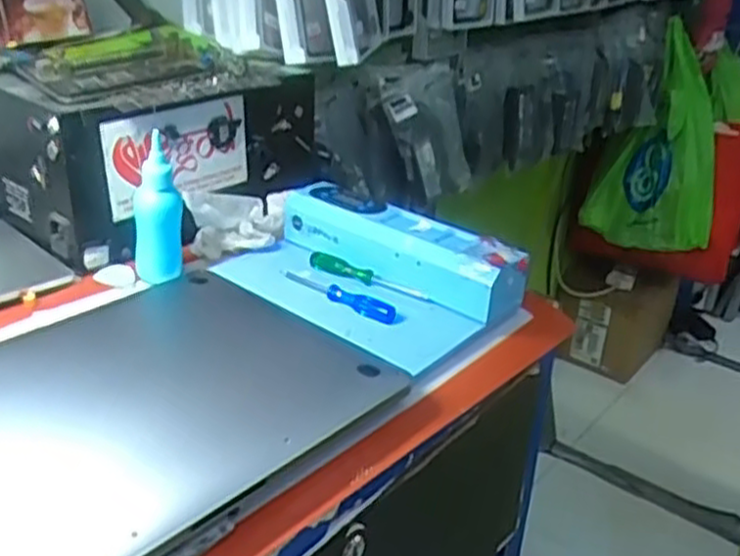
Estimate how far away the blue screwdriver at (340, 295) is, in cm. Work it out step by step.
Edge pixels: (285, 275), (396, 317)
True size across the line of sight ~ 8.8 cm
Size in the image = sqrt((396 - 285)**2 + (317 - 275)**2) = 119 px
Focal length ~ 780 px
Distance = focal length * true size / size in the image = 780 * 8.8 / 119 = 57.7 cm
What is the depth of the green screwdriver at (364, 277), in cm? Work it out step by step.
Edge pixels: (309, 258), (430, 298)
True size across the line of sight ~ 9.8 cm
Size in the image = sqrt((430 - 309)**2 + (298 - 258)**2) = 127 px
Distance = focal length * true size / size in the image = 780 * 9.8 / 127 = 60.2 cm
